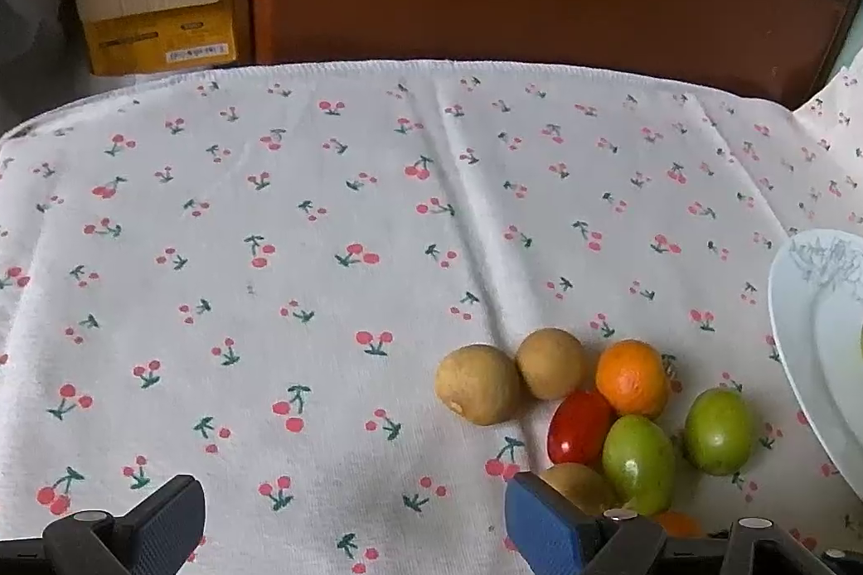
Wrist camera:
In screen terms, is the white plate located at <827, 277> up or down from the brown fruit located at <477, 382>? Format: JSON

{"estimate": "up"}

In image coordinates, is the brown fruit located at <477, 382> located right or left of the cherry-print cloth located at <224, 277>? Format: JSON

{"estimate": "right"}

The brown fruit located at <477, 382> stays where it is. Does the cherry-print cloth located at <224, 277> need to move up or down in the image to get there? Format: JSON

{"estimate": "down"}

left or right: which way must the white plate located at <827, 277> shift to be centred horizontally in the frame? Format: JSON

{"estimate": "left"}

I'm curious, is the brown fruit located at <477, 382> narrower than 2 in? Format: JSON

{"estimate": true}

